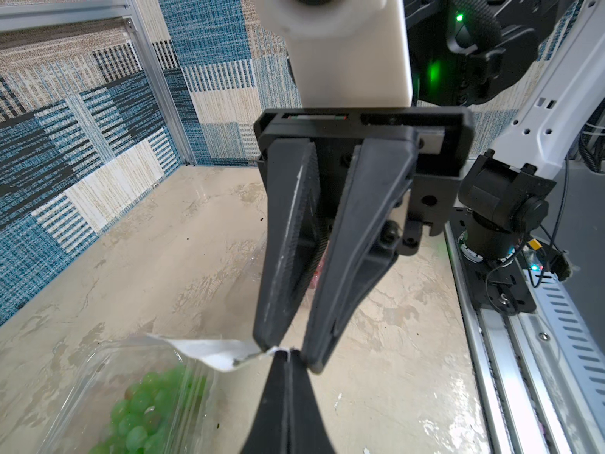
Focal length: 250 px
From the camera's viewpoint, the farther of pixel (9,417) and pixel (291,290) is pixel (9,417).
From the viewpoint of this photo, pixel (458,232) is 44.7 cm away.
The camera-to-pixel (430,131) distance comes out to 11.1 cm.
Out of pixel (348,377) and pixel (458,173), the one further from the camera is pixel (348,377).
